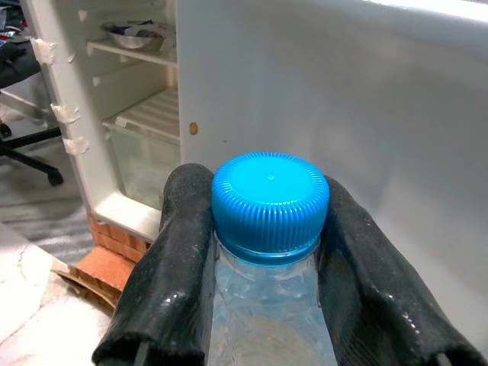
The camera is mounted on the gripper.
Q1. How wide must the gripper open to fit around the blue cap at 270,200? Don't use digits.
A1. twenty-six millimetres

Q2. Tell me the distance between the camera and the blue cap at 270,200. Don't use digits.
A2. sixty-six millimetres

